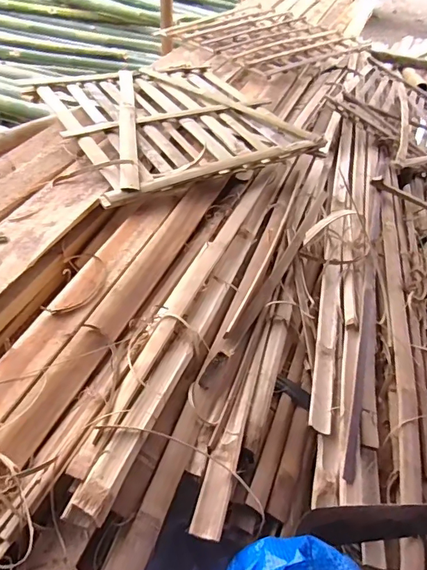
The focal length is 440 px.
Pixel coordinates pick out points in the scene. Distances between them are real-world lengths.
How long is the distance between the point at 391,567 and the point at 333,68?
4.300 ft

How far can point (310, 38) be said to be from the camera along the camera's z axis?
1409mm

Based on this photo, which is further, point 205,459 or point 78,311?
point 78,311

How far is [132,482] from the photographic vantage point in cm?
49.5

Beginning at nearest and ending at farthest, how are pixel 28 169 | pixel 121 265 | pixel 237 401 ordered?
pixel 237 401 < pixel 121 265 < pixel 28 169

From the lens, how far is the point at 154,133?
0.90 m

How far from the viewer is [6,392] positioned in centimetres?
51.7

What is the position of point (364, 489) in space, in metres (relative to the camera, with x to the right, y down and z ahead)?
(0.191, 0.260, 0.565)

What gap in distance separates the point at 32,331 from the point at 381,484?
0.51 m

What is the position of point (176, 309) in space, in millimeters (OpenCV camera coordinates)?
(-53, 35, 629)

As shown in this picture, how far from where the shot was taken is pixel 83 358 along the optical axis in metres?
0.57

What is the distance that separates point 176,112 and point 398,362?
26.61 inches

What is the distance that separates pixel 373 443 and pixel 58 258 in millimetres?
544

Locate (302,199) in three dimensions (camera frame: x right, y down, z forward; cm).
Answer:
(17.9, -17.3, 90.2)

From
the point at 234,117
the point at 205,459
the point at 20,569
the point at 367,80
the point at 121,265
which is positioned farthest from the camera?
the point at 367,80

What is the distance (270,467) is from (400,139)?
0.87 metres

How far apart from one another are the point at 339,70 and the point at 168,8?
24.10 inches

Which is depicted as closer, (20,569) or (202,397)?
(20,569)

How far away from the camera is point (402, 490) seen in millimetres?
593

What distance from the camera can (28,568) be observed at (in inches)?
17.43

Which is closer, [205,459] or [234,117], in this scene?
[205,459]

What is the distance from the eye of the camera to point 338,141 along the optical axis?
43.36 inches

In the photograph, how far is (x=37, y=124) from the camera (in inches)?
37.61
